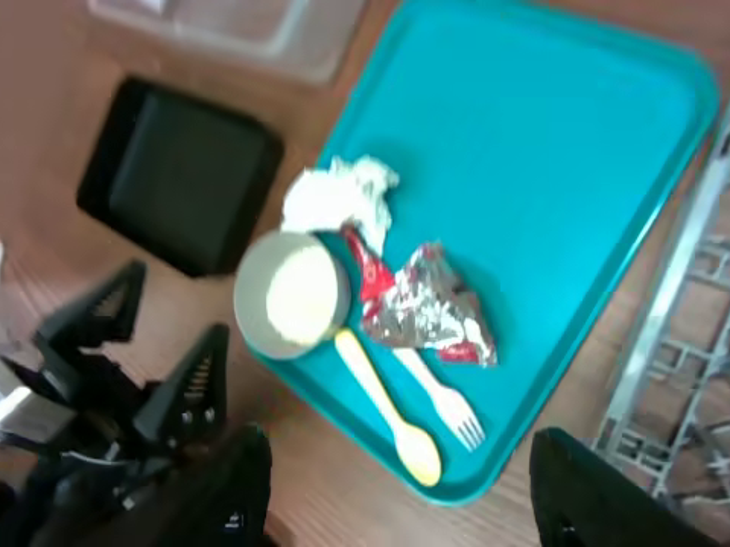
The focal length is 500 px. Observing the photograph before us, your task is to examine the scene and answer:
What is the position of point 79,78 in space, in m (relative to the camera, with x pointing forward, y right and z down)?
(0.773, -0.432, -0.297)

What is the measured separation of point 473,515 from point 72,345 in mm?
340

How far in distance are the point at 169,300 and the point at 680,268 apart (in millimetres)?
545

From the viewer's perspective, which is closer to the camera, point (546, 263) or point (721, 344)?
point (721, 344)

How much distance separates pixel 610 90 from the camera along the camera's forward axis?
391mm

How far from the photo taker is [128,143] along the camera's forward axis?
67.9cm

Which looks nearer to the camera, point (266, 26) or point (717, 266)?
point (717, 266)

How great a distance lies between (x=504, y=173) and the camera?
1.402 feet

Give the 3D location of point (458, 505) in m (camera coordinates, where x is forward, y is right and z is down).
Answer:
(0.400, 0.077, 0.191)

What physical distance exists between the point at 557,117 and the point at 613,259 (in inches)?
5.16

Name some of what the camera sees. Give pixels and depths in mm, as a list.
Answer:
- spoon (390, 411): 443 mm

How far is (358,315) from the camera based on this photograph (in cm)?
47.9

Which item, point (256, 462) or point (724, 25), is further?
point (724, 25)

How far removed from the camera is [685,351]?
33.4cm

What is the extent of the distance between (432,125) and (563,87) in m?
0.12

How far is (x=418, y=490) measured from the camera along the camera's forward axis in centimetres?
41.7

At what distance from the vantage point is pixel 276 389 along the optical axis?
0.52 m

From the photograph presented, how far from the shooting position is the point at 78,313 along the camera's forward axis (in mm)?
365
